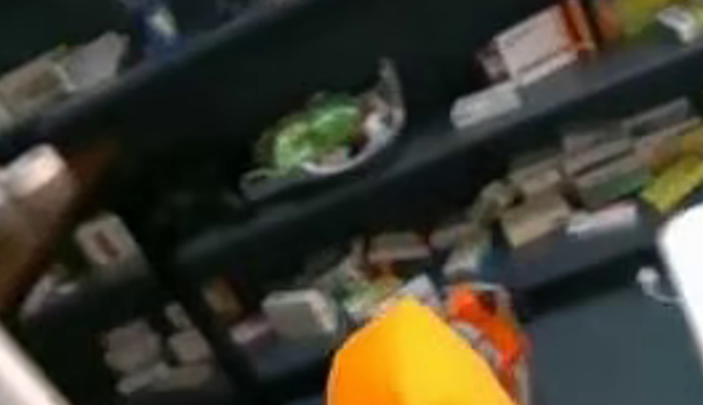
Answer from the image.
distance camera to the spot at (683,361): 163.7 cm.
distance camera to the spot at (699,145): 186.0 cm.
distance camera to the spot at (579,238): 188.0 cm.
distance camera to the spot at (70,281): 212.8 cm.
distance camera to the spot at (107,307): 227.5 cm.
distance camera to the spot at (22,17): 193.2 cm.
